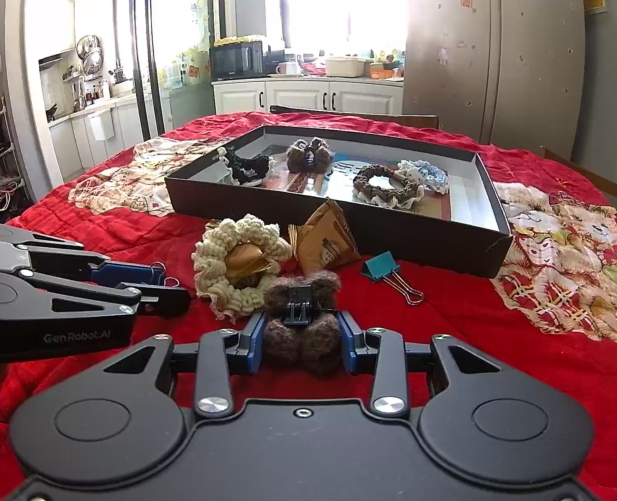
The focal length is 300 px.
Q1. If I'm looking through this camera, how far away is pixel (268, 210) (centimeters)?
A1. 25.1cm

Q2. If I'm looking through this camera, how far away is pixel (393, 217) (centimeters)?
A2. 21.1cm

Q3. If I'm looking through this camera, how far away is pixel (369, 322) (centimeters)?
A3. 18.1cm

